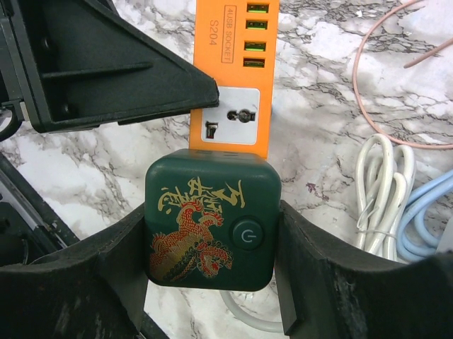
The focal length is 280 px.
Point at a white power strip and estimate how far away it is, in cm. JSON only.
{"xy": [230, 123], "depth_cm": 16.6}
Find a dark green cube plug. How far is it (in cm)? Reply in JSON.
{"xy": [213, 201], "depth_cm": 11.1}
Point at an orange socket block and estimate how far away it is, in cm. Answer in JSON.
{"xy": [235, 30], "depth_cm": 16.1}
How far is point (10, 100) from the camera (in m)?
0.133
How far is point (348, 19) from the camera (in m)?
0.298
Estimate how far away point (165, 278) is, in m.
0.116
